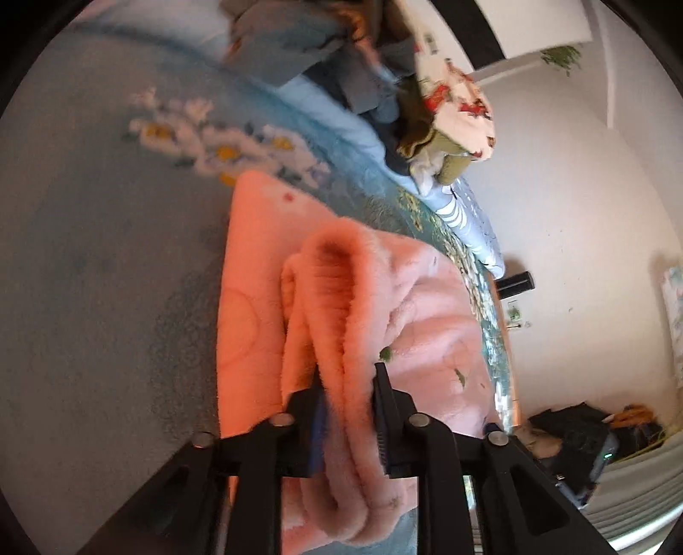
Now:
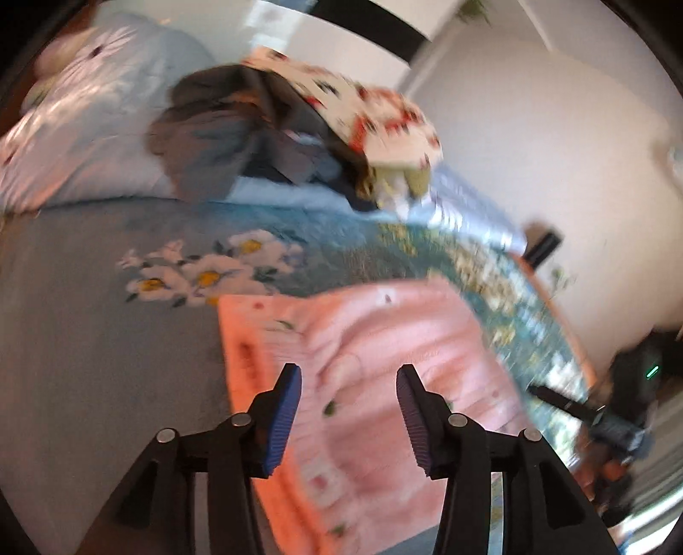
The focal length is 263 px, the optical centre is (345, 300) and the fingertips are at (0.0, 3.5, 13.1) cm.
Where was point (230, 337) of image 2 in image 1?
[246, 222]
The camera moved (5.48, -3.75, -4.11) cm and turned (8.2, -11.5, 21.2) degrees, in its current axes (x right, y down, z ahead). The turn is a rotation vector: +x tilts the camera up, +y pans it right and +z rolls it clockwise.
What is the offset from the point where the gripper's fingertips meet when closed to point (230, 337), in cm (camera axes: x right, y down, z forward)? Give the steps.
Same point in image 1: (246, 222)
Lens distortion: small
Without the rotation = (246, 222) rotated by (-8.2, 11.5, -21.2) degrees = (290, 292)
Disparity in x = 290 - 230 = 60 px
Pixels from centre = 290 - 345 = -55 px
Depth = (focal length · move right - pixels from centre · move ahead) / disparity = (263 · 5.48 - (-55) · (-4.11)) / 60 = (1441.24 - 226.05) / 60 = 1215.19 / 60 = 20.3 cm
Right of the camera ≈ -9.5 cm
Down from the camera ≈ 3.1 cm
From the fingertips = (right, down, depth) - fingertips = (-9.5, 3.1, 20.3) - (0.0, 3.5, 13.1) = (-9.5, -0.4, 7.2) cm
Would the fingertips close on that exact spot? no
